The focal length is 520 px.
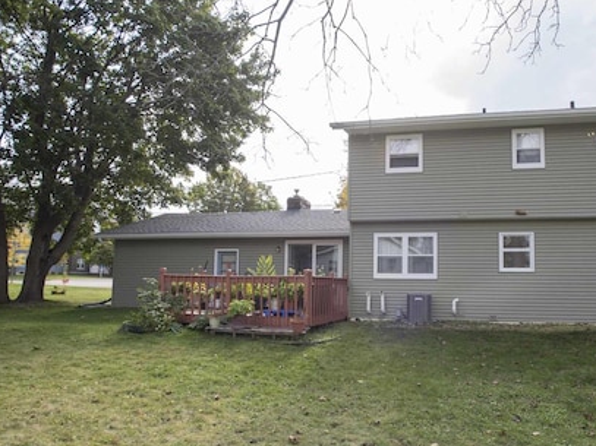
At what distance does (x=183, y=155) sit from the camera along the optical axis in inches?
763

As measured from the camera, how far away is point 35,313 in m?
16.8

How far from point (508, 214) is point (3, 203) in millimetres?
18241

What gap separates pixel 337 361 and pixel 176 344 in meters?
3.34

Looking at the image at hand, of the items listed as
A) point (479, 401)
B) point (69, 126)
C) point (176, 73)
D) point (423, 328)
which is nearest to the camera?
point (176, 73)

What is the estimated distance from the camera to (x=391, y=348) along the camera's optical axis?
9657 millimetres

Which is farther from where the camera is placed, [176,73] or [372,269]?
[372,269]

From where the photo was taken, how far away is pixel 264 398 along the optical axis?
6.75m

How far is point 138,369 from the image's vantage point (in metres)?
8.24

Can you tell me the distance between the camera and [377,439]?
5219 mm

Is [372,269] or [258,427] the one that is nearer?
[258,427]

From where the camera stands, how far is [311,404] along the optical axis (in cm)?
650

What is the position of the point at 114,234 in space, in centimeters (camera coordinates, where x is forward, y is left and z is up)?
(1956, 651, -44)

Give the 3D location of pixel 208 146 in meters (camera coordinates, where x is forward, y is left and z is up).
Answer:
(18.98, 3.11, 2.70)

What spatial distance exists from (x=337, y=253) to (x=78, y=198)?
9953mm

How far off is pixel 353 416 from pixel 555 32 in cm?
468

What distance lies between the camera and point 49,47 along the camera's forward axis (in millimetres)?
19200

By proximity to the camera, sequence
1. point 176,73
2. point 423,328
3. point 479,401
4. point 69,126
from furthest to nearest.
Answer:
1. point 69,126
2. point 423,328
3. point 479,401
4. point 176,73

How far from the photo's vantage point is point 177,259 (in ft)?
62.4

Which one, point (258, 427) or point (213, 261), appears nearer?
point (258, 427)

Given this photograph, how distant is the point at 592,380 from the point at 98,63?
17.8 m

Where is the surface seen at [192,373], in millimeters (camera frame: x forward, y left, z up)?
(7975, 1552, -2269)

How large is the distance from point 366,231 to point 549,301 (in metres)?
4.95
